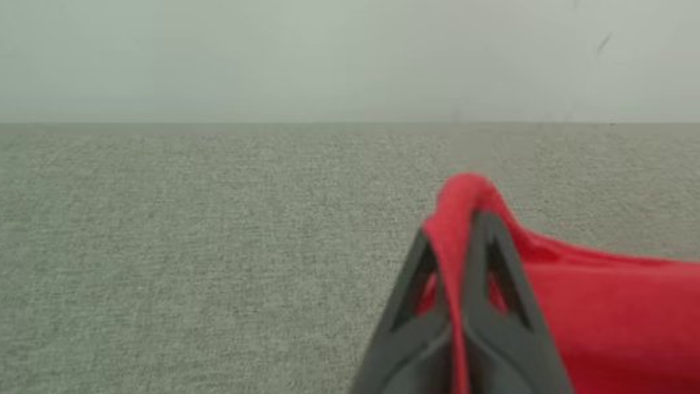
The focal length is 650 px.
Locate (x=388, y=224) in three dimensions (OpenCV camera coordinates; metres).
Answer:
(0.015, 0.010, 0.244)

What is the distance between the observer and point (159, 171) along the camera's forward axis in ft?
0.908

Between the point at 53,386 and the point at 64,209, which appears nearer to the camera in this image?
the point at 53,386

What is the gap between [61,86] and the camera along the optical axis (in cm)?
46.2

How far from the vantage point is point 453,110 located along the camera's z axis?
502 millimetres

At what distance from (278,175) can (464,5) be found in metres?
0.254

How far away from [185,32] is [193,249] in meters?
0.267

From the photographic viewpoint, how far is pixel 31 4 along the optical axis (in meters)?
0.434

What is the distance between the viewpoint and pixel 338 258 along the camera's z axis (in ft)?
0.733

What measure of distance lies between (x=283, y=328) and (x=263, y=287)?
20mm

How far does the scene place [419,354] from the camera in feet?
0.250

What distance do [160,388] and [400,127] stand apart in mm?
200

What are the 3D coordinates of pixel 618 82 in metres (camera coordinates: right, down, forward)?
(0.223, -0.097, 0.506)

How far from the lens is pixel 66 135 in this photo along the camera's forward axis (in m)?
0.314

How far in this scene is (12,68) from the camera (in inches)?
17.82

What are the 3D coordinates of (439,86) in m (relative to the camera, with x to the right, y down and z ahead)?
(0.069, -0.087, 0.492)

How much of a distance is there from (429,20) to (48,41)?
0.837ft

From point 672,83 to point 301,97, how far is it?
0.311 meters

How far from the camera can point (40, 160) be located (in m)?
0.285
